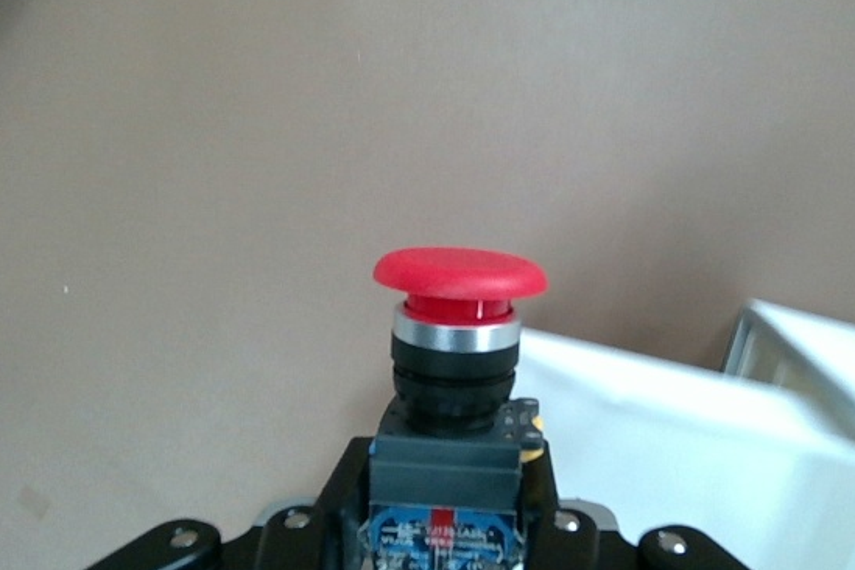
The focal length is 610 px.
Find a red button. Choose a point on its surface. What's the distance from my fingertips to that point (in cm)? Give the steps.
Where the fingertips would meet: pixel (451, 475), depth ≈ 16.4 cm
Red button: pixel (458, 273), depth ≈ 13.1 cm
Forward = object depth - fingertip depth = 13.1 - 16.4 = -3.3 cm
Right of the fingertips ≈ 0.4 cm
Down from the fingertips ≈ -5.6 cm
Straight-line distance = sqrt(forward^2 + right^2 + down^2) = sqrt((-3.3)^2 + 0.4^2 + (-5.6)^2) = 6.5 cm
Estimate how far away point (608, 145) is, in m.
0.429
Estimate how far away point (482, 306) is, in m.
0.132
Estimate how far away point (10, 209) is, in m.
0.506
